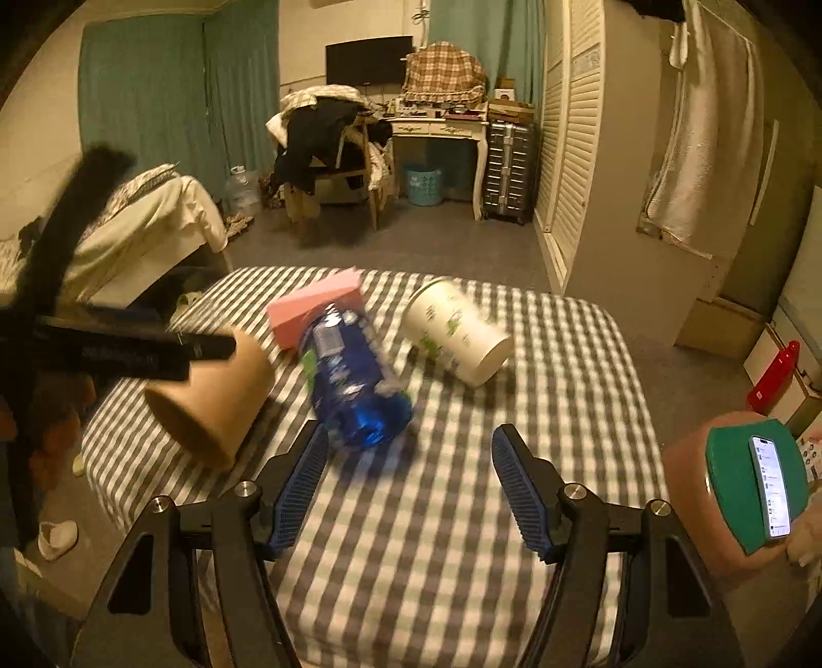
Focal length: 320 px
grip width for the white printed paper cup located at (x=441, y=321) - 2 inches.
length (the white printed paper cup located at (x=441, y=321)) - 4 inches.
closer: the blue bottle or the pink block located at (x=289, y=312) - The blue bottle.
